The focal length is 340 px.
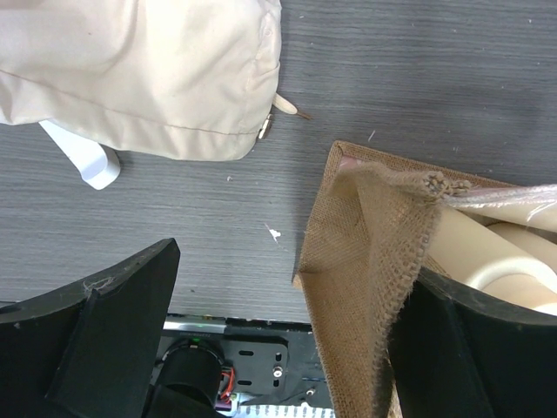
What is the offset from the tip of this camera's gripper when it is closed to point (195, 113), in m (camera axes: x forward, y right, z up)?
(0.112, -0.062, 0.091)

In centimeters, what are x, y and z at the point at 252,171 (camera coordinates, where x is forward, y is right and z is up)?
(31.8, -2.4, 3.6)

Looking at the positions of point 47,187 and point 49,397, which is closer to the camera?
point 49,397

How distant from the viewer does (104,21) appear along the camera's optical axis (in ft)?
0.702

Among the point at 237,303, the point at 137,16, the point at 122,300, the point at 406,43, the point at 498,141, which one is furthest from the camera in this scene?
the point at 237,303

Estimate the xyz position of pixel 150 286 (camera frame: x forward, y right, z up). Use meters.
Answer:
(0.115, -0.044, -0.026)

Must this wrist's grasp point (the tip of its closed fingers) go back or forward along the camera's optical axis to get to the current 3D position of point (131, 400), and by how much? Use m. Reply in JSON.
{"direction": "back", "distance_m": 0.046}

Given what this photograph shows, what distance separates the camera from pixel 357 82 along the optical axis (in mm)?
294

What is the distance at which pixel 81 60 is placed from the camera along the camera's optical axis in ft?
0.670

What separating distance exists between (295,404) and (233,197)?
0.256 metres

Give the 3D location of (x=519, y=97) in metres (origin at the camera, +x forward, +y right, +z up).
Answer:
(0.295, 0.211, 0.099)

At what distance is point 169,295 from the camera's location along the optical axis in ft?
0.451

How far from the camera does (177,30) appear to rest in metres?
0.232

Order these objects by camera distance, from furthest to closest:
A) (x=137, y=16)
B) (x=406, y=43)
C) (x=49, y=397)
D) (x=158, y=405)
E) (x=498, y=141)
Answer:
(x=498, y=141), (x=406, y=43), (x=158, y=405), (x=137, y=16), (x=49, y=397)

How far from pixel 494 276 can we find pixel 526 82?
0.624 feet

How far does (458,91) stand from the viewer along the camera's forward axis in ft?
0.966

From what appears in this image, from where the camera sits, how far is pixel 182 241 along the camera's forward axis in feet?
1.116

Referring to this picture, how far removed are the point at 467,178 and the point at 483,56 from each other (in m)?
0.105

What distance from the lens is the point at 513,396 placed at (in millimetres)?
65

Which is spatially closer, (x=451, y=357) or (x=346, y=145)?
(x=451, y=357)

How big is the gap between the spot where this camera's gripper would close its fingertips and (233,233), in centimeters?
19.2

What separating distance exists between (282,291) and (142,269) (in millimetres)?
261

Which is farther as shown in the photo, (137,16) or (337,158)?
(337,158)

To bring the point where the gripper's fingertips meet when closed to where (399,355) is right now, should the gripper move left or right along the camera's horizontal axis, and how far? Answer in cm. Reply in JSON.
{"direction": "right", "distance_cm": 4.3}

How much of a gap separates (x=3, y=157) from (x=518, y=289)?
1.398 feet

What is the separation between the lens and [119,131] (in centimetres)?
22.6

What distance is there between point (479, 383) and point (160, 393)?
258mm
